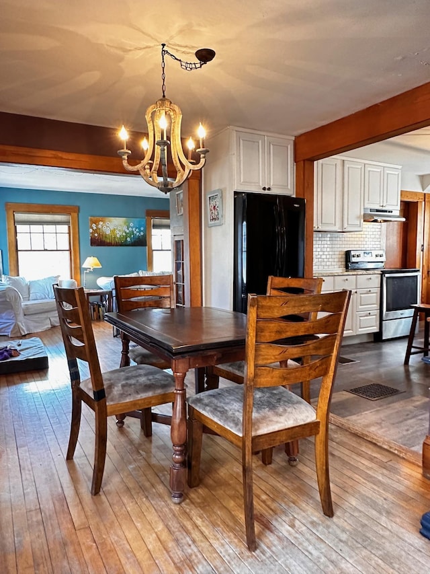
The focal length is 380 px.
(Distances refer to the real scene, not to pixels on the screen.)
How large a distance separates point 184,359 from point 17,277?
19.0 ft

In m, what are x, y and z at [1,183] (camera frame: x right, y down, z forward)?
(-3.94, -1.91, 7.05)

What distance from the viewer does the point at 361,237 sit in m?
5.51

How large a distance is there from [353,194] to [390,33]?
2.93m

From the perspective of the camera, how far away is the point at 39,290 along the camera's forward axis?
21.7 ft

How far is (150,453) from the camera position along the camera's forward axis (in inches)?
87.3

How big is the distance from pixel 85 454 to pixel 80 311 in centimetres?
96

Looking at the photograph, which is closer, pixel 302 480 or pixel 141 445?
pixel 302 480

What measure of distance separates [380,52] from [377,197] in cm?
305

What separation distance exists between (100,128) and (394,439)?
3.48m

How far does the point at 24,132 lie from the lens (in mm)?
3289

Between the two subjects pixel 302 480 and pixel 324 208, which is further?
pixel 324 208

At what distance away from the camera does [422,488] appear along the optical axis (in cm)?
187

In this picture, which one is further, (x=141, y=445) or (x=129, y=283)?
(x=129, y=283)

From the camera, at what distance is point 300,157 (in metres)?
3.96

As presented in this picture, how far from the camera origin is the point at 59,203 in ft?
25.6

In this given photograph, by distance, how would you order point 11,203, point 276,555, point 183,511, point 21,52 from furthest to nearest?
point 11,203 → point 21,52 → point 183,511 → point 276,555

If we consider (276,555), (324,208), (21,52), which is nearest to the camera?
(276,555)

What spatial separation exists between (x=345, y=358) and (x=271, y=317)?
3.19 metres

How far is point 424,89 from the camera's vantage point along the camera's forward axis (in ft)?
8.92

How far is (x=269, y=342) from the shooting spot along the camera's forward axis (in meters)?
1.43

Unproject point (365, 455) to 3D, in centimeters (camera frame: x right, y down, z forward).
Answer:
(86, 96, 218)

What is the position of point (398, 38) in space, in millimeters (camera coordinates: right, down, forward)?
(1038, -1401, 2160)
